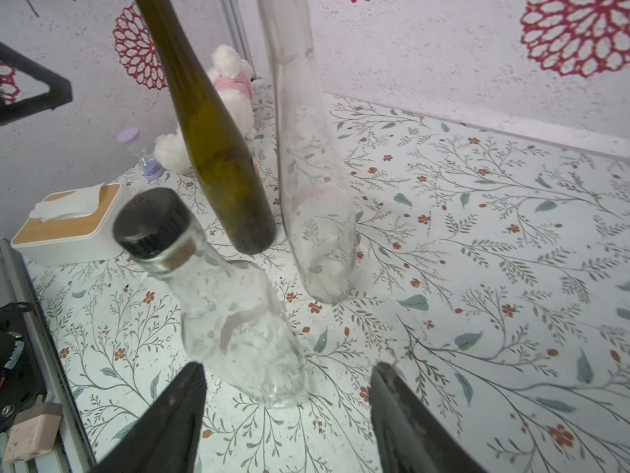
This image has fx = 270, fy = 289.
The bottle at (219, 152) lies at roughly 30.7 centimeters from the camera.
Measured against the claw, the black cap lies left.
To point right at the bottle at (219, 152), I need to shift 7.9 centimeters left and 1.8 centimeters up.
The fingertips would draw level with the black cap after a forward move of 3.1 centimeters.
